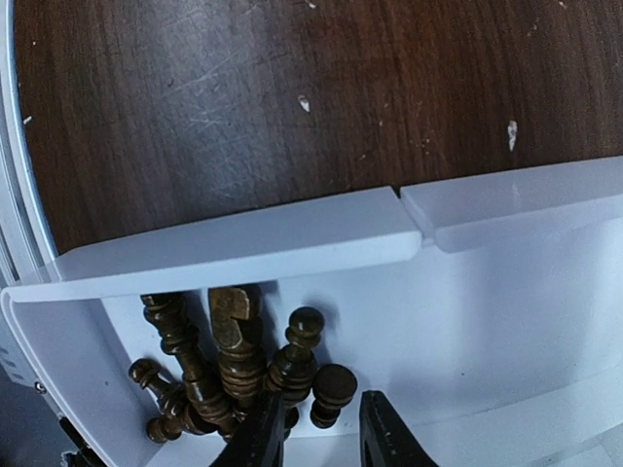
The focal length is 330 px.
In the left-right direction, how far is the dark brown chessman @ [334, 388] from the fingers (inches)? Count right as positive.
+0.2
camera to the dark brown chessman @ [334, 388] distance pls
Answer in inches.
4.2
